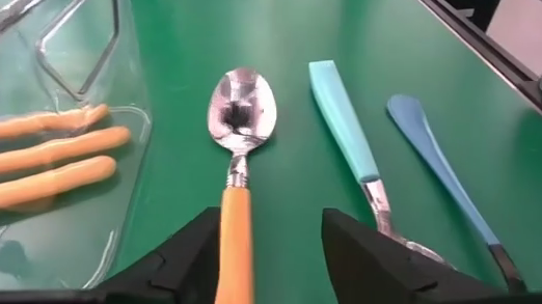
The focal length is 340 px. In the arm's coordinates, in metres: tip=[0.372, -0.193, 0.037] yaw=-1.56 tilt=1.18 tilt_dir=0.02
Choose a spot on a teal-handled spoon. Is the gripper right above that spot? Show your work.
Teal-handled spoon: pixel (353, 140)
Spot straight below the gripper: (270, 282)
Error right in the image ≈ 0.047 m
Error up in the image ≈ 0.069 m
Image right, in the arm's axes = (cos(yaw), sin(yaw)) = (cos(-1.56), sin(-1.56)) = (0.011, -1.000)
Image up, in the arm's axes = (-sin(yaw), cos(yaw)) = (1.000, 0.011)
Move = error right × image right + error up × image up = 0.047 × (0.011, -1.000) + 0.069 × (1.000, 0.011) = (0.070, -0.046) m
New position = tip + move = (0.372, -0.193) + (0.070, -0.046) = (0.442, -0.239) m
Length of the move = √(0.070² + (-0.046)²) = 0.084 m
Lined up (within 0.02 m)? 0.084 ≥ 0.02, so no
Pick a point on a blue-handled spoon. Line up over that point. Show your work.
Blue-handled spoon: pixel (441, 165)
Spot straight below the gripper: (270, 282)
Error right in the image ≈ 0.089 m
Error up in the image ≈ 0.056 m
Image right, in the arm's axes = (cos(yaw), sin(yaw)) = (cos(-1.56), sin(-1.56)) = (0.011, -1.000)
Image up, in the arm's axes = (-sin(yaw), cos(yaw)) = (1.000, 0.011)
Move = error right × image right + error up × image up = 0.089 × (0.011, -1.000) + 0.056 × (1.000, 0.011) = (0.057, -0.088) m
New position = tip + move = (0.372, -0.193) + (0.057, -0.088) = (0.429, -0.281) m
Length of the move = √(0.057² + (-0.088)²) = 0.105 m
Lined up before the move (within 0.02 m)? 0.105 ≥ 0.02, so no
